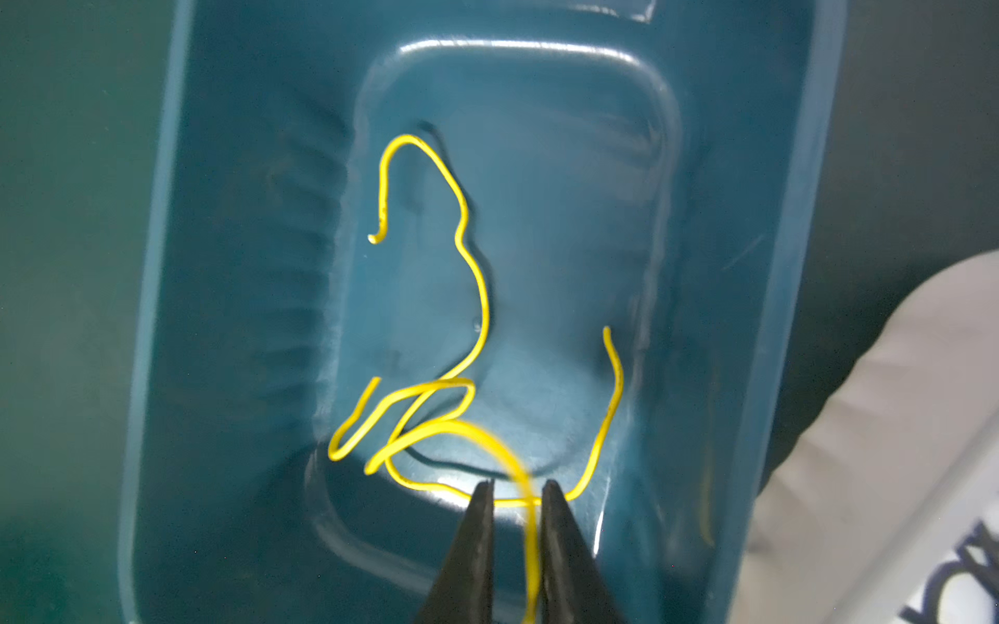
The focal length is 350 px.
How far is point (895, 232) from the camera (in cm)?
11.9
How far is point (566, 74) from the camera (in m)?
0.134
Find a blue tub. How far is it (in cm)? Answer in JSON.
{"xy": [626, 124], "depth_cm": 13.0}
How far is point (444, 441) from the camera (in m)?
0.148
